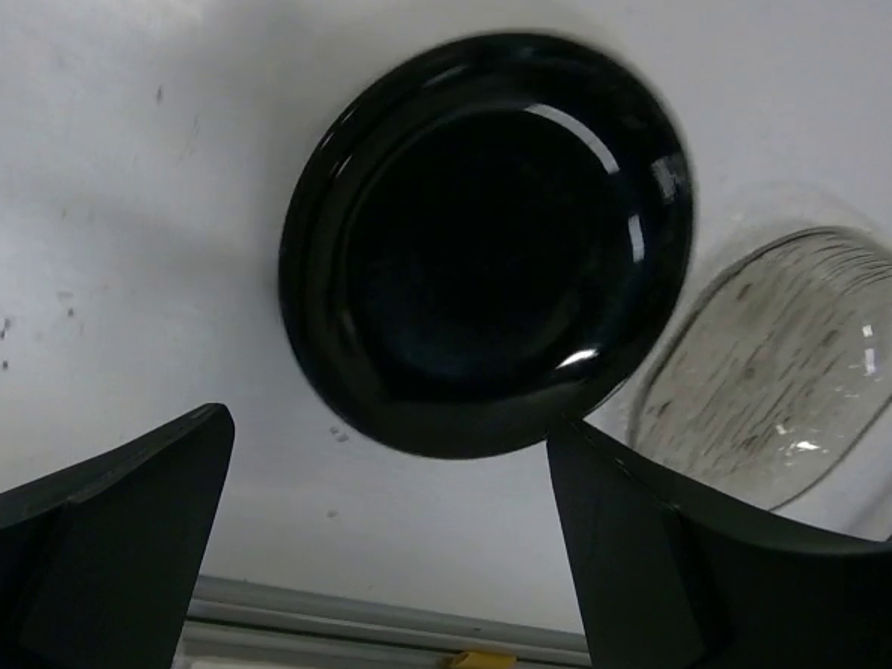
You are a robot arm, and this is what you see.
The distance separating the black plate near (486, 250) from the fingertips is 82 mm.
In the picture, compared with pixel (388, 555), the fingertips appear higher.
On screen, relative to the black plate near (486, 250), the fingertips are lower.
